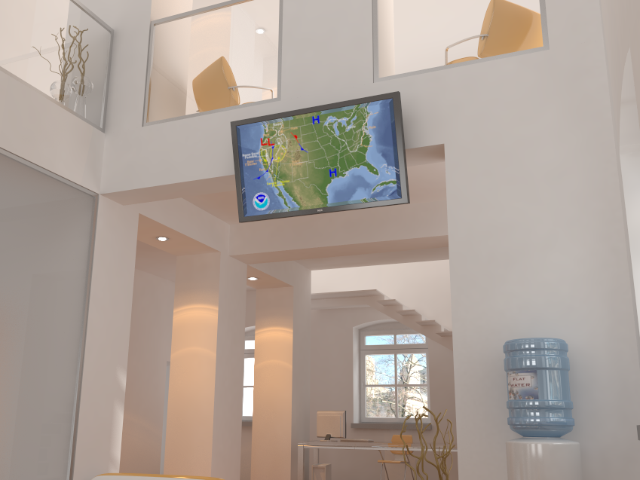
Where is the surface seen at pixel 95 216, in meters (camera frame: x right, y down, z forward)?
(-2.04, -0.21, 6.00)

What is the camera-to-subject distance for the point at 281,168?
5.25m

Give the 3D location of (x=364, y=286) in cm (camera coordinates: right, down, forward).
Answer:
(78, 82, 1173)

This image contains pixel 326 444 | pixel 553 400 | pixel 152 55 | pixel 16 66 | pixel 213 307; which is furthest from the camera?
pixel 326 444

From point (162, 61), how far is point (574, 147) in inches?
147

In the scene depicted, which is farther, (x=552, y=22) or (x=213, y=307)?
(x=213, y=307)

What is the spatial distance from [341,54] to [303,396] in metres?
6.00

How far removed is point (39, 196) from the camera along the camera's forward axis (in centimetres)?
540

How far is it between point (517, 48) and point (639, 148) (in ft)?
4.21

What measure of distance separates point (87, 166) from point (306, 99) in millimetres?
2089

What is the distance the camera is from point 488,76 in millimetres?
4977

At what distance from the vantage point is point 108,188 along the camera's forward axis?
19.9ft

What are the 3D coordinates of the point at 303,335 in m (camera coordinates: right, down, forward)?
(-0.26, 1.48, 10.27)

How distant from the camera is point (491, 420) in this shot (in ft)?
14.3

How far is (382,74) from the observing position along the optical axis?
210 inches

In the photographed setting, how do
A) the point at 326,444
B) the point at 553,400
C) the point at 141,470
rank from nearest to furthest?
the point at 553,400
the point at 326,444
the point at 141,470

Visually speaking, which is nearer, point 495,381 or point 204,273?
point 495,381

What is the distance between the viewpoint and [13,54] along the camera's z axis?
17.3 ft

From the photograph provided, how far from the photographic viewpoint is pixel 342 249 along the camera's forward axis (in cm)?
793

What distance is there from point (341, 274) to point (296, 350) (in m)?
2.34

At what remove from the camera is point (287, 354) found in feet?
32.3

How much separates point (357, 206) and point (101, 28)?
3.25m

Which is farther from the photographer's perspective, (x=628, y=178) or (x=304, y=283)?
(x=304, y=283)
